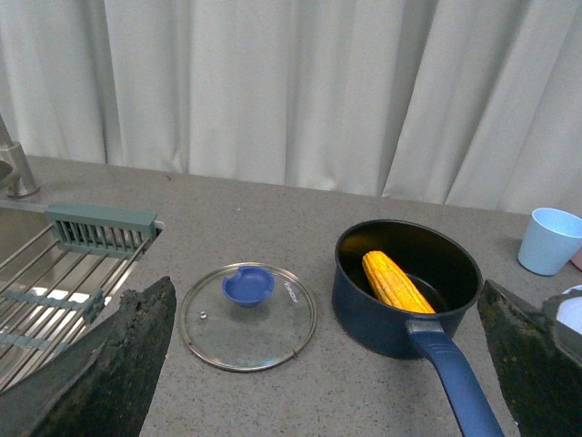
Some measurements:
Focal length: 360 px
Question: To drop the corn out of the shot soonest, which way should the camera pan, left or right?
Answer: left

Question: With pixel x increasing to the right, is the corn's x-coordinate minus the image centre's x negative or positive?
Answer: positive

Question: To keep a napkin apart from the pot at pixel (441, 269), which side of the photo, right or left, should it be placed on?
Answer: left

